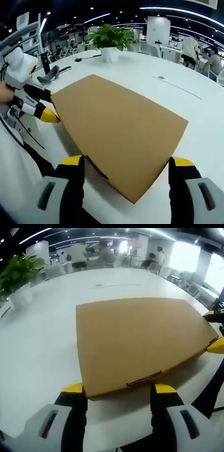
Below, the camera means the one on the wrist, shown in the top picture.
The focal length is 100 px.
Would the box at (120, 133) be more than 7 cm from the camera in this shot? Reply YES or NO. YES
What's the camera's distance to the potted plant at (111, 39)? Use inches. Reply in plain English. Along the camera's viewing axis, the potted plant at (111, 39) is 22.0 in out.
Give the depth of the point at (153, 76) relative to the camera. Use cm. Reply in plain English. From the viewpoint of this photo, the point at (153, 76) is 48.6 cm away.
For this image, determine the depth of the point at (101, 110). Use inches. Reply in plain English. From the viewpoint of this photo, the point at (101, 110) is 6.3 in away.
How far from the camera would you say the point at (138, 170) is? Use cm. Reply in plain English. The point at (138, 170) lies at roughly 8.8 cm from the camera.
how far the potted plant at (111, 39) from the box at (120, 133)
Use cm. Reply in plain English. The 3D distance between the potted plant at (111, 39) and the box at (120, 133) comes to 69.1 cm.
